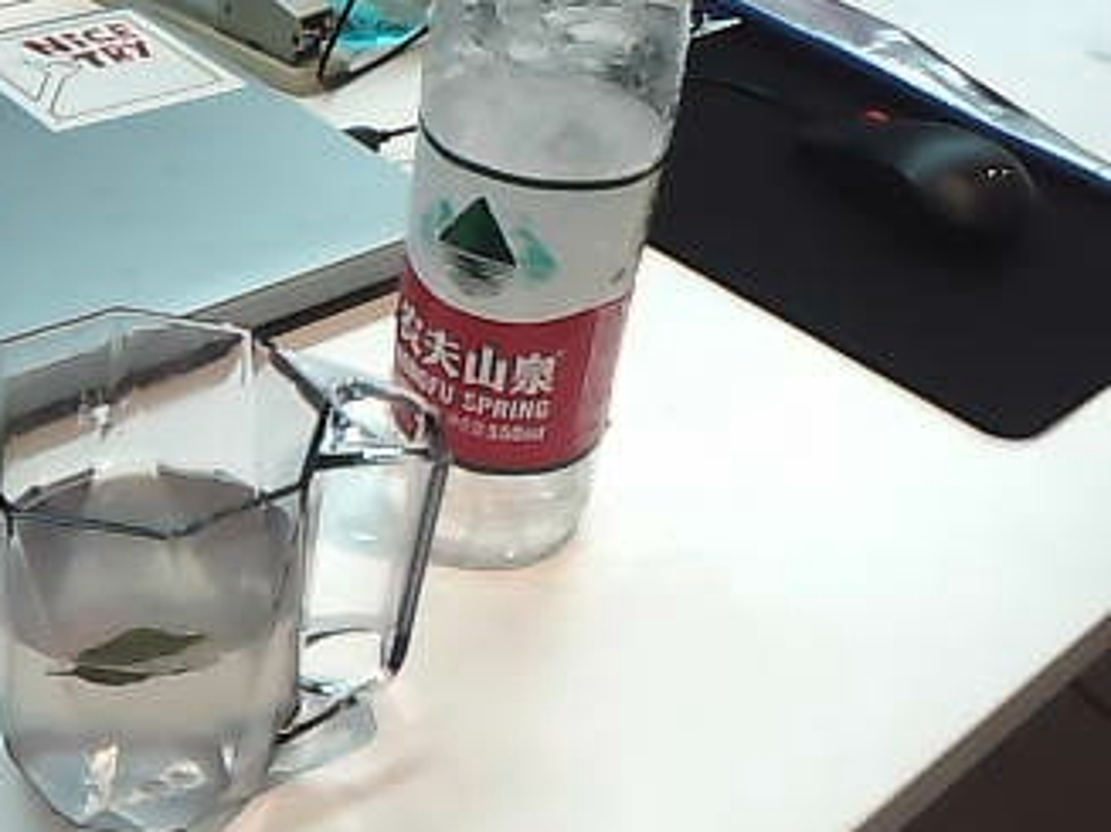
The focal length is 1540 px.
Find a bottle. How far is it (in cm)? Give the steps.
Position in the image: (552, 76)
Endpoints: (422, 100), (665, 151)
Apparent span = √((665 − 422)² + (151 − 100)²) = 248 px
True span ≈ 6.1 cm
Distance = focal length × true span ÷ apparent span = 1540 × 6.1 ÷ 248 = 37.9 cm
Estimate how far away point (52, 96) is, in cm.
60.5
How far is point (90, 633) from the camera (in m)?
0.31
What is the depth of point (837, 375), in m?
0.55
